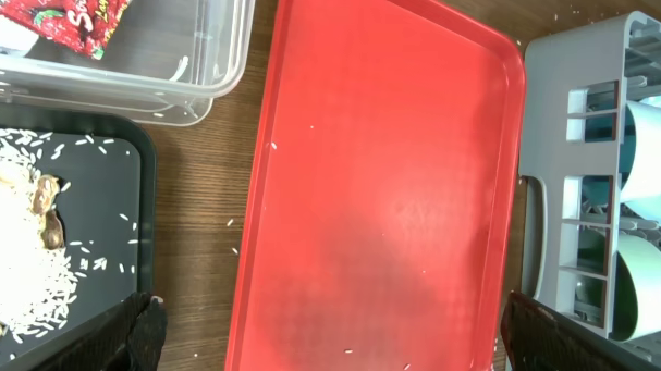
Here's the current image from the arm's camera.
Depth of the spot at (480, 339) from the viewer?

15.6 in

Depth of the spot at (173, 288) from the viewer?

10.2 in

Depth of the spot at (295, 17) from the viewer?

11.5 in

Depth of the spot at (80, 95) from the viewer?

8.8 in

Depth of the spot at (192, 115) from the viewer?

10.2 in

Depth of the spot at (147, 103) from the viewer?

9.5 in

